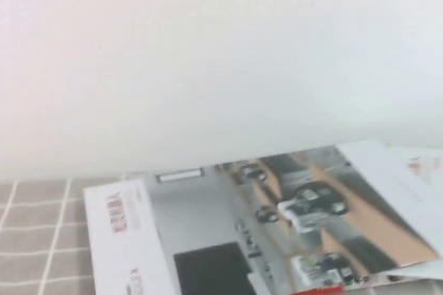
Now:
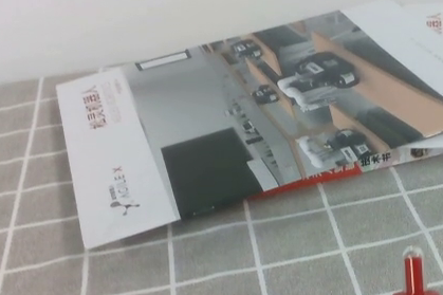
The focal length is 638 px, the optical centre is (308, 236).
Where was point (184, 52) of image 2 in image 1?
[199, 169]
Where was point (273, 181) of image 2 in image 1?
[268, 293]
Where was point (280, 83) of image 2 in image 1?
[280, 205]
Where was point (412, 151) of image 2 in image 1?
[389, 277]
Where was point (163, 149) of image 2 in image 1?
[175, 256]
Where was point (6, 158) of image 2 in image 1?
[34, 249]
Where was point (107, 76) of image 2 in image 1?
[130, 185]
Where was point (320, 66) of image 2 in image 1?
[316, 193]
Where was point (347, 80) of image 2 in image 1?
[337, 209]
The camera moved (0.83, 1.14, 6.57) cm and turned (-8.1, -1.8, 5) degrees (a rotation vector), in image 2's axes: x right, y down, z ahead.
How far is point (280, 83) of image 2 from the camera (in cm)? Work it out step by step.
In image 1: (280, 205)
Lens distortion: small
With the camera's turn undone = (280, 205) rotated by (8.1, 1.8, -5) degrees = (293, 115)
Disparity in y = 115 - 83 = 32 px
Pixels from centre = 115 - 236 = -121 px
Depth = (focal length * move down - pixels from centre * move ahead) / disparity = (638 * 1.14 - (-121) * 6.57) / 32 = (727.32 - (-794.97)) / 32 = 1522.29 / 32 = 47.6 cm
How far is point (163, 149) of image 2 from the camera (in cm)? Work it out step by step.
In image 1: (175, 256)
Lens distortion: small
With the camera's turn undone = (175, 256) rotated by (8.1, 1.8, -5) degrees = (194, 176)
Disparity in x = 194 - 163 = 31 px
Pixels from centre = 194 - 308 = -114 px
Depth = (focal length * move right - pixels from centre * move ahead) / disparity = (638 * 0.83 - (-114) * 6.57) / 31 = (529.54 - (-748.98)) / 31 = 1278.52 / 31 = 41.2 cm
